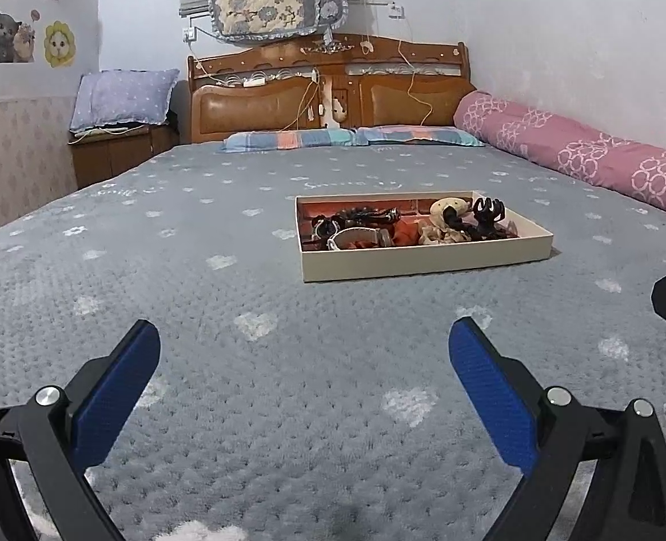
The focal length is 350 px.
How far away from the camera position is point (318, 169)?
40.76 inches

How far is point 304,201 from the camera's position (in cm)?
57.7

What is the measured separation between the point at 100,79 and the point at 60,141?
473mm

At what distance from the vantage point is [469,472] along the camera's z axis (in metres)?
0.160

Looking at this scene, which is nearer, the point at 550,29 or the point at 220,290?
the point at 220,290

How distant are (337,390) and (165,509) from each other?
0.138 meters

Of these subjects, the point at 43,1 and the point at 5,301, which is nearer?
the point at 5,301

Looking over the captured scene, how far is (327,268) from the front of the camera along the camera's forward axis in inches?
14.78

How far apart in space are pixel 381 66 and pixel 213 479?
2.221 metres

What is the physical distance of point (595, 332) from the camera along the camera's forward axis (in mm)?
260

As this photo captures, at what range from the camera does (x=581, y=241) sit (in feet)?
1.468

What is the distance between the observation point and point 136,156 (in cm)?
166.3

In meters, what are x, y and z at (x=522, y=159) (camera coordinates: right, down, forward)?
(0.787, -0.424, 1.250)

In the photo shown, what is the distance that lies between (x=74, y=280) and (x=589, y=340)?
55.7 cm

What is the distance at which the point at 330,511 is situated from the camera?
0.146m

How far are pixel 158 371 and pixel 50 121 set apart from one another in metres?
2.020

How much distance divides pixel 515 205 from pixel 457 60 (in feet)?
5.922

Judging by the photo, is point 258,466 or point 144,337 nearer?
point 144,337

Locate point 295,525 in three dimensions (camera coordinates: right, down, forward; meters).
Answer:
(-0.014, 0.124, 0.136)

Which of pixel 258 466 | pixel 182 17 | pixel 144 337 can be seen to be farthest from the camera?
pixel 182 17

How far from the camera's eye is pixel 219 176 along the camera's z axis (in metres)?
0.987

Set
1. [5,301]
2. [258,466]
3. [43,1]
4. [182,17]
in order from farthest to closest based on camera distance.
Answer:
1. [182,17]
2. [43,1]
3. [5,301]
4. [258,466]

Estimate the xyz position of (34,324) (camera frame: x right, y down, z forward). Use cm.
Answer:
(-29.4, 6.7, 25.7)
